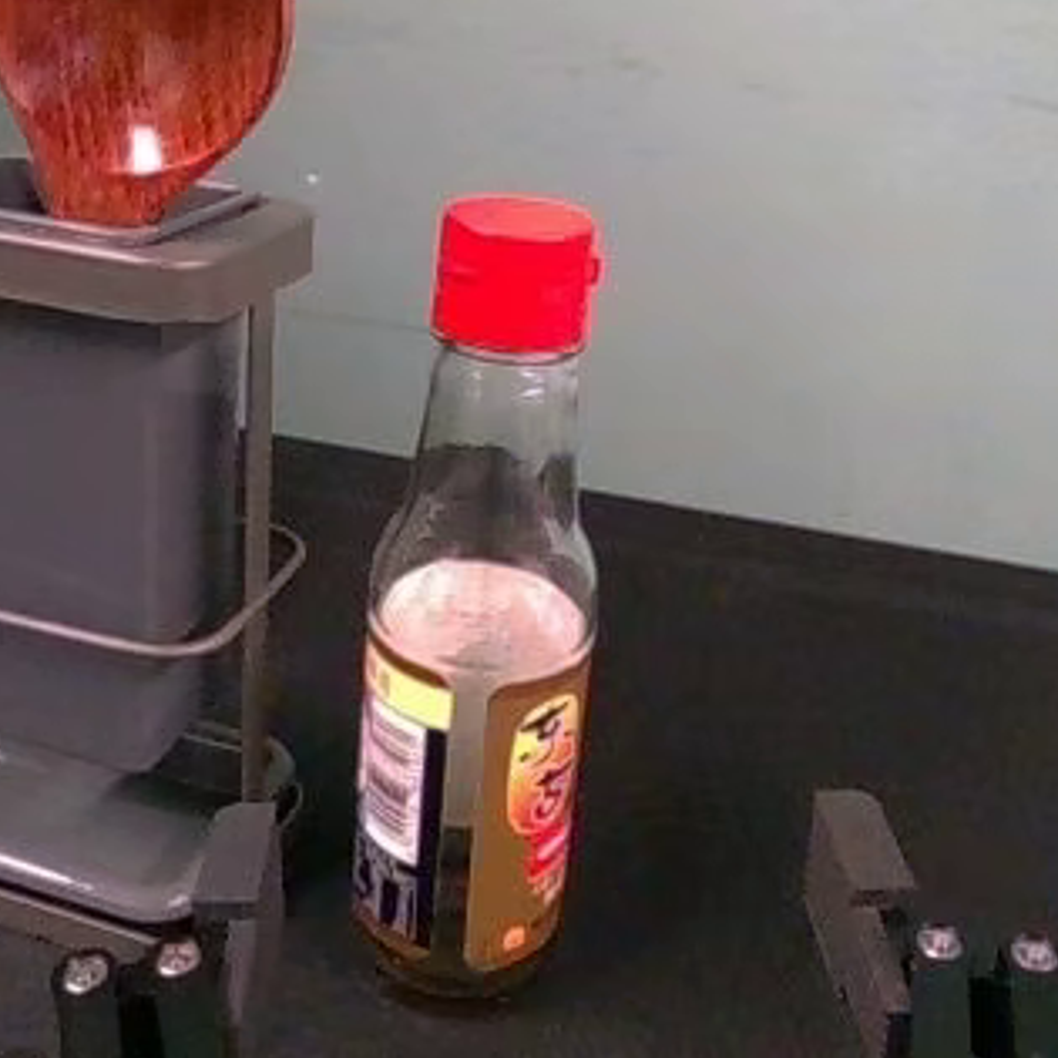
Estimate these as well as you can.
(1) Width across the red cap, please. Measure in centimetres. Digits only.
Solution: 2.8
(2) what depth is the red cap at
Measure in centimetres. Digits only.
Solution: 22.2
